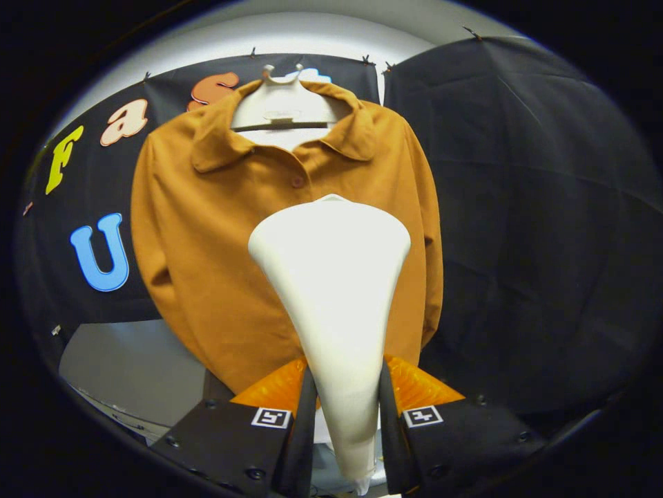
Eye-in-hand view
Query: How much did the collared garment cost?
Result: I can't tell what the garment cost from a photo.
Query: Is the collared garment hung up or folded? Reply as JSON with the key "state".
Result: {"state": "hung up"}
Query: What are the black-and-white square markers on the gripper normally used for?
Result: Markers like these are normally used to let a camera track the position of the parts they are attached to.
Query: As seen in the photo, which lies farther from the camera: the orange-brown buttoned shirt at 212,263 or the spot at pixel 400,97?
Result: spot at pixel 400,97
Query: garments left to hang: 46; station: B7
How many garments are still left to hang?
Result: There are 46 garments left to hang.
